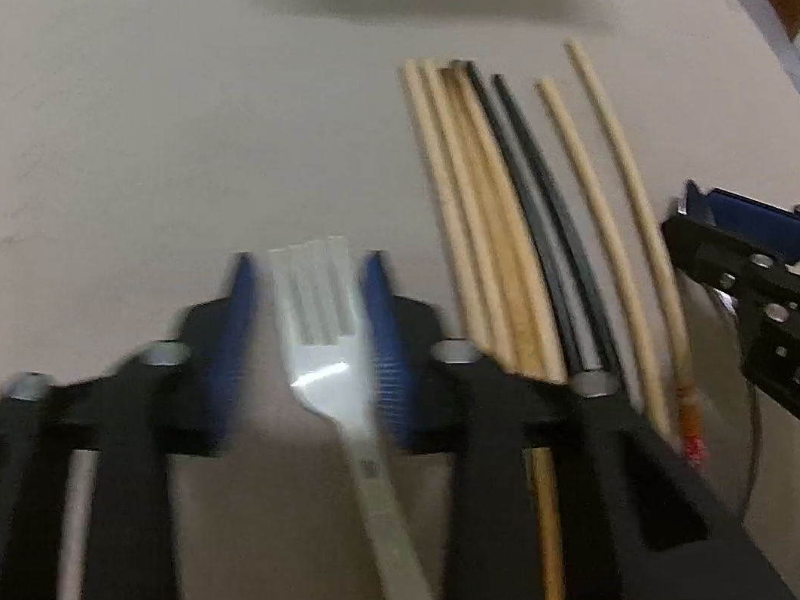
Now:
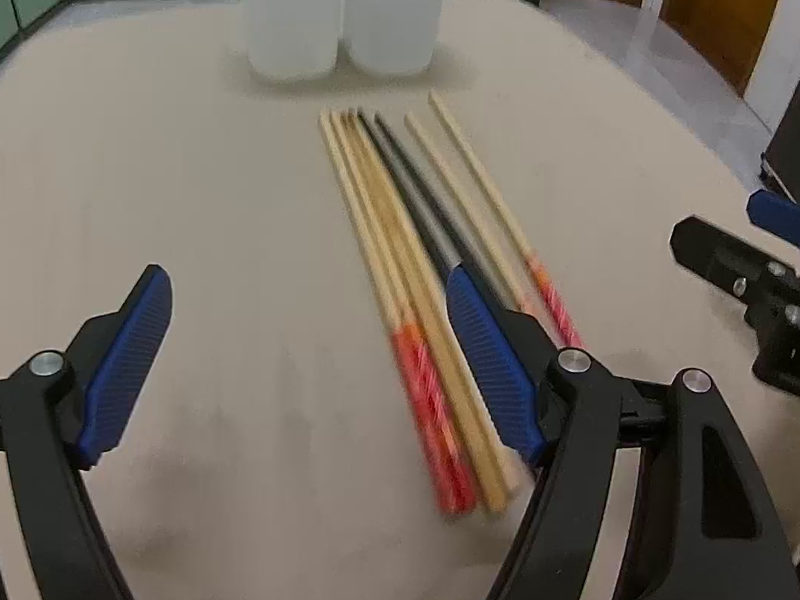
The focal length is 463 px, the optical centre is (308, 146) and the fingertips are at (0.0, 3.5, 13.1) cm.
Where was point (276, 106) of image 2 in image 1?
[329, 30]
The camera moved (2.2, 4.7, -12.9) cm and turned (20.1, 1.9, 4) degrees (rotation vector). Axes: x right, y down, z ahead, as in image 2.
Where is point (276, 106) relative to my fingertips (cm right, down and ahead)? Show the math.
Same point in image 1: (329, 30)
Lens distortion: small
Corrected for the turn = (329, 30) rotated by (-20.1, -1.9, -4) degrees = (311, 194)
Disparity in y = 194 - 106 = 88 px
Pixels from centre = 194 - 146 = 48 px
Depth = (focal length * move down - pixels from centre * move ahead) / disparity = (463 * 4.7 - 48 * (-12.9)) / 88 = (2176.1 - (-619.2)) / 88 = 2795.3 / 88 = 31.8 cm
Right of the camera = (x - centre x) * depth / focal length = (276 - 308) * 31.8 / 463 = -2.2 cm
Down from the camera = (y - centre y) * depth / focal length = (106 - 146) * 31.8 / 463 = -2.7 cm
From the fingertips = (right, down, depth) - fingertips = (-2.2, -2.7, 31.8) - (0.0, 3.5, 13.1) = (-2.2, -6.2, 18.7) cm
Between the fingers? no
